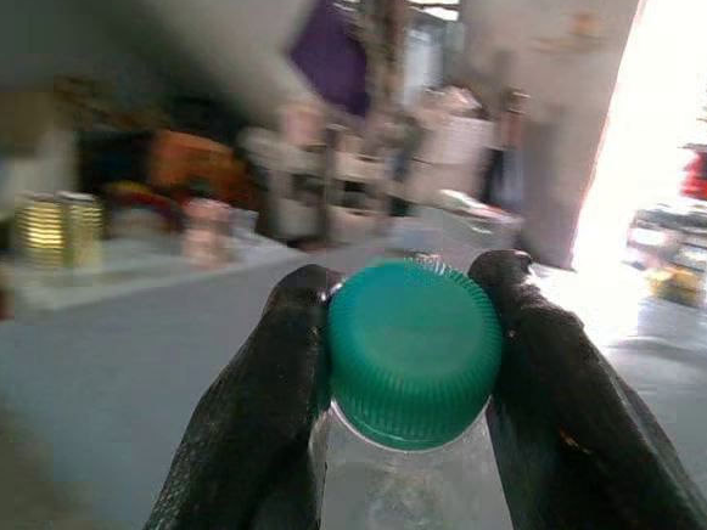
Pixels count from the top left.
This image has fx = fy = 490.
> Find the distance between the spot at (x=262, y=382) and the camera. Measure in centimeters.
about 6.4 centimeters
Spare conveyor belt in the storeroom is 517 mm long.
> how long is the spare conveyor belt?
517 mm
> Which one is farther, camera-wise: the spot at (x=35, y=288) or the spot at (x=555, y=339)?
the spot at (x=35, y=288)
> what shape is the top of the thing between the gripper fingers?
It's round, like a disc.
> How far away does the green cap at (x=415, y=350) sit from the point where this was shot? Measure in centimeters.
about 7.6 centimeters
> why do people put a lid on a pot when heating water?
It traps heat and steam, so the water boils faster.
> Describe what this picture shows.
Two black gripper fingers hold a clear bottle by its green ridged cap, with a blurry, cluttered room behind and bright light coming in on the right.
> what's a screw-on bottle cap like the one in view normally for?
It seals a bottle so the contents don't spill or leak.
